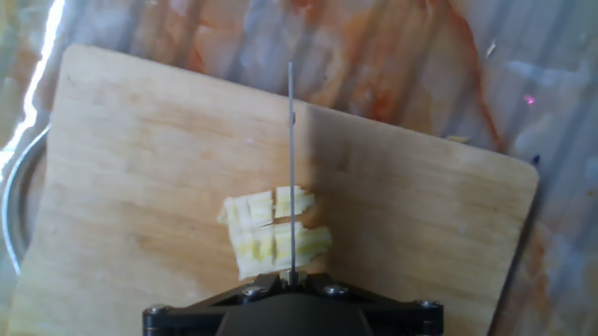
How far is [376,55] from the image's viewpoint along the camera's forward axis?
0.296 metres

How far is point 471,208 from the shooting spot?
28.9 centimetres

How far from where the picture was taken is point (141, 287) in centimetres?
30.0

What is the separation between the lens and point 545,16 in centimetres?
29.1

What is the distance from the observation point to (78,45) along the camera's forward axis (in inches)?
11.30

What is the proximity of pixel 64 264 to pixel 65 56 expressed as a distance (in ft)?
0.476

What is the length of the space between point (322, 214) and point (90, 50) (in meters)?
0.193

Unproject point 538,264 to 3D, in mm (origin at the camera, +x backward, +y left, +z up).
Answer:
(-308, -172, -73)

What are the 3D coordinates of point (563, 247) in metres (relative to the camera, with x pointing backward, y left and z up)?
(-0.306, -0.189, -0.060)

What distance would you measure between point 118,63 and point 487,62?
253 mm

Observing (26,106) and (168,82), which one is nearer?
(168,82)

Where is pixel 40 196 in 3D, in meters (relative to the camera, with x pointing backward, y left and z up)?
(-0.312, 0.192, -0.024)

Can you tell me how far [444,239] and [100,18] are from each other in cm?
28.6

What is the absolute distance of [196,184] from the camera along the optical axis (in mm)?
292

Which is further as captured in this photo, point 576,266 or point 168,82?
point 576,266

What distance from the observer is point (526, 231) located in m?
0.305

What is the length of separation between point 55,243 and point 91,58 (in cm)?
13.2

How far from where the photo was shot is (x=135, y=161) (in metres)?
0.292

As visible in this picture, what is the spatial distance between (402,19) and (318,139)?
0.102 metres

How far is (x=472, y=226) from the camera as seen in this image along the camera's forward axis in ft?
0.952
